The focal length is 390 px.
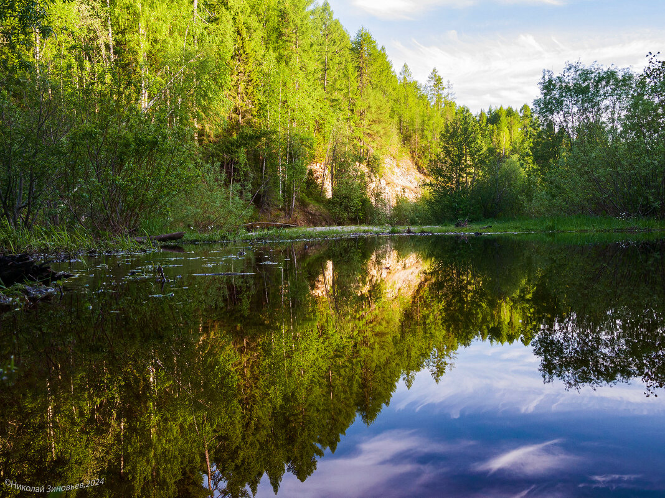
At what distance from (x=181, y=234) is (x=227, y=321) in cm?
1278

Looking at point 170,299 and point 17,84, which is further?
point 17,84

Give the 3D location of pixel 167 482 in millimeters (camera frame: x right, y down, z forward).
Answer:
(-670, 949, 1566)

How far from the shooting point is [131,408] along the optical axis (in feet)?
7.00

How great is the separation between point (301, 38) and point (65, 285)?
3450 centimetres

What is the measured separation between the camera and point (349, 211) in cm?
3506

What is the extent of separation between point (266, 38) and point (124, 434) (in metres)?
37.4

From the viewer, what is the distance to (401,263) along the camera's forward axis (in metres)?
9.09

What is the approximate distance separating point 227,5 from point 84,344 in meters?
32.6

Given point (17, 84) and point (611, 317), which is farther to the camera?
point (17, 84)

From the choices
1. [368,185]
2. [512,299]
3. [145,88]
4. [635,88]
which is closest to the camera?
[512,299]

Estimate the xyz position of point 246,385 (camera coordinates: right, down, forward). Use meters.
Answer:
(-0.54, 0.85, 2.41)

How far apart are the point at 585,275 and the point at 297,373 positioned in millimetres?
5826

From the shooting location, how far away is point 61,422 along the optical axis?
6.53ft

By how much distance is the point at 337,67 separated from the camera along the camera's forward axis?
1758 inches

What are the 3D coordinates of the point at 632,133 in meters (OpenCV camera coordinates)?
(15.51, -5.96, 20.00)

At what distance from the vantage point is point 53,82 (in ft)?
33.4

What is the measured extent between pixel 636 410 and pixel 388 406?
1263 mm

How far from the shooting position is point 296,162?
30422 mm

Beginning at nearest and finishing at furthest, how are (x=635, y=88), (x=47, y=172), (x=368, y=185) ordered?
1. (x=47, y=172)
2. (x=635, y=88)
3. (x=368, y=185)

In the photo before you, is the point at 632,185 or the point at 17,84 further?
the point at 632,185

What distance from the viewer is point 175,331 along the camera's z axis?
358 cm

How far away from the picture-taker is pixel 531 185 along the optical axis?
115 feet
